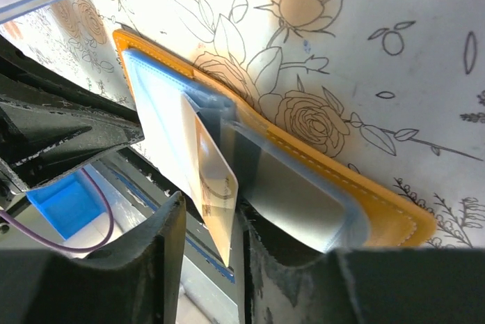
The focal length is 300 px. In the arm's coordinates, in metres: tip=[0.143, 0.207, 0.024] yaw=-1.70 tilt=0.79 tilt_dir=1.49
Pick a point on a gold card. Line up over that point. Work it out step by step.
Gold card: at (214, 179)
Going straight down, the gripper lands at: (213, 192)
Gap right in the picture ~ 0.000 m
Gap up in the picture ~ 0.009 m
Picture right, in the arm's axes = (cos(yaw), sin(yaw)) = (cos(-1.70), sin(-1.70)) = (-0.129, -0.992)
Picture up, in the arm's axes = (-sin(yaw), cos(yaw)) = (0.992, -0.129)
Move = gap right * picture right + gap up * picture up = 0.000 * (-0.129, -0.992) + 0.009 * (0.992, -0.129) = (0.009, -0.001) m
Goal = tip + move = (0.143, 0.207) + (0.009, -0.001) = (0.152, 0.206) m
Length of the move = sqrt(0.009**2 + (-0.001)**2) = 0.009 m
Already lined up (within 0.02 m)? 0.009 < 0.02, so yes
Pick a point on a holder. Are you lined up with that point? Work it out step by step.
Holder: at (391, 214)
Going straight down, the gripper lands at: (213, 192)
Gap right in the picture ~ 0.065 m
Gap up in the picture ~ 0.043 m (measured in the arm's xy plane; from this camera angle, the point appears below the landing spot)
Picture right, in the arm's axes = (cos(yaw), sin(yaw)) = (cos(-1.70), sin(-1.70)) = (-0.129, -0.992)
Picture up, in the arm's axes = (-sin(yaw), cos(yaw)) = (0.992, -0.129)
Move = gap right * picture right + gap up * picture up = 0.065 * (-0.129, -0.992) + 0.043 * (0.992, -0.129) = (0.034, -0.070) m
Goal = tip + move = (0.143, 0.207) + (0.034, -0.070) = (0.177, 0.137) m
Length of the move = sqrt(0.034**2 + (-0.070)**2) = 0.078 m
Lined up (within 0.02 m)? 0.078 >= 0.02, so no
